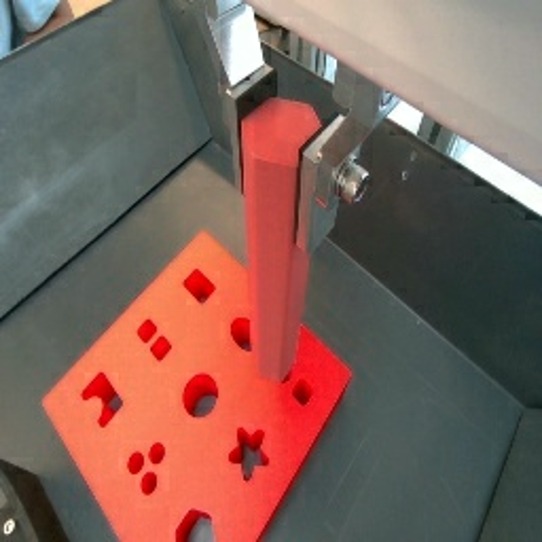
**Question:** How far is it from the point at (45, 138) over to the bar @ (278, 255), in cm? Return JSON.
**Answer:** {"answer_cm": 45.5}

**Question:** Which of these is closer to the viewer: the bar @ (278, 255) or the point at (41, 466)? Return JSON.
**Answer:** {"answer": "bar @ (278, 255)"}

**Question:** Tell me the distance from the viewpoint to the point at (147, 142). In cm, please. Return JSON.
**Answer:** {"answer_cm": 52.1}

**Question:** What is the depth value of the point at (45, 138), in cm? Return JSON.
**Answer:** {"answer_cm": 45.4}

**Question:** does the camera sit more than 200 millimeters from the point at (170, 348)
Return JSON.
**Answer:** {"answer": true}

